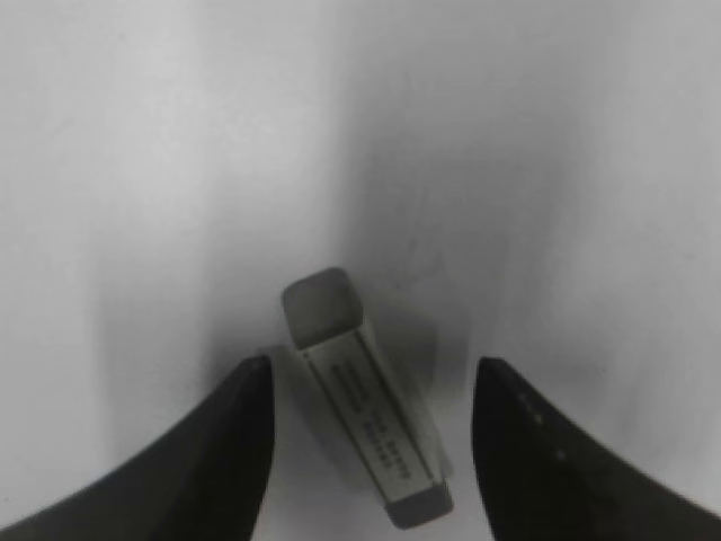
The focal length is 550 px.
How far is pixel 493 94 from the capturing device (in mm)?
106

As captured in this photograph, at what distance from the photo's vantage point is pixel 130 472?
0.076m

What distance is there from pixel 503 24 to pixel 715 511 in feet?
0.445

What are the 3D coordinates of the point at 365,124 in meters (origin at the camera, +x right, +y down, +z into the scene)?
(0.001, -0.024, 0.107)

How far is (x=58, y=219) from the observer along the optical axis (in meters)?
0.112

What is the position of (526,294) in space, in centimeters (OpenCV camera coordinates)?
(3.6, 0.9, 12.1)

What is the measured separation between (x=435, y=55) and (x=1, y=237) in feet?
0.306

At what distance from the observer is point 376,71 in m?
0.104

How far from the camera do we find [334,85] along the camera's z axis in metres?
0.104

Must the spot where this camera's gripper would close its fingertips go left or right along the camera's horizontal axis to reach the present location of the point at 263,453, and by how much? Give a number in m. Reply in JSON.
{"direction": "left", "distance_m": 0.021}

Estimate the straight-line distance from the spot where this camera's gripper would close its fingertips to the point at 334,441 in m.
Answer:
0.022

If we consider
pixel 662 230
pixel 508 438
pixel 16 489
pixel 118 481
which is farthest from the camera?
pixel 16 489

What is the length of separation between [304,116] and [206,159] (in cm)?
2.1

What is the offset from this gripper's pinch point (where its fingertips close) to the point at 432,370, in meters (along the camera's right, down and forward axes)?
(0.014, -0.004, 0.007)

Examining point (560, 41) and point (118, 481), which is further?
point (560, 41)

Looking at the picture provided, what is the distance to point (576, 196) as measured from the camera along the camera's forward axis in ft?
0.372

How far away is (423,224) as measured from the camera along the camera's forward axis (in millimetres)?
115

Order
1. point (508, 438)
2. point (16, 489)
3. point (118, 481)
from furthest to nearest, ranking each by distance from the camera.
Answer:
point (16, 489) → point (508, 438) → point (118, 481)

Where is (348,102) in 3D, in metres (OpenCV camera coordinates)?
(-0.002, -0.028, 0.105)

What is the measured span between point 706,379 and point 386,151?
0.093 m

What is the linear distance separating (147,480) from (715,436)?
13.2 cm

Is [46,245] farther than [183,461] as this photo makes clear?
Yes

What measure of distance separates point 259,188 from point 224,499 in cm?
5.7

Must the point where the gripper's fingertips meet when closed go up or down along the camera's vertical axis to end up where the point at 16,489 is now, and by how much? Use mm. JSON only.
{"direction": "down", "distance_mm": 27}

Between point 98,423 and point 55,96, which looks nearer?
point 55,96

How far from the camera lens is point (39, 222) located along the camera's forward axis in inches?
4.43

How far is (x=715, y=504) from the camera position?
14.5 centimetres
